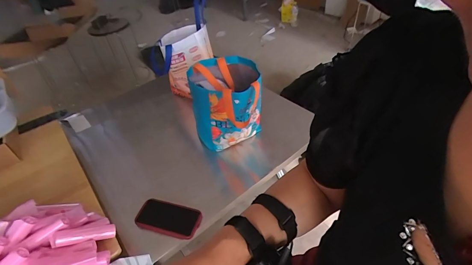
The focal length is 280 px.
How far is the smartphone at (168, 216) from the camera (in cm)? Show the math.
Opposite edges: (139, 211), (199, 227)
True span parallel to the image plane ~ 16.6 cm
Apparent span = sqrt((199 - 139)**2 + (227 - 211)**2) = 62 px
Distance = focal length * true span / apparent span = 280 * 16.6 / 62 = 75.0 cm
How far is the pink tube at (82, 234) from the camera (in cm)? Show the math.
Opposite edges: (49, 240), (115, 229)
True span parallel to the image plane ~ 15.4 cm
Apparent span = sqrt((115 - 49)**2 + (240 - 229)**2) = 67 px
Distance = focal length * true span / apparent span = 280 * 15.4 / 67 = 64.4 cm
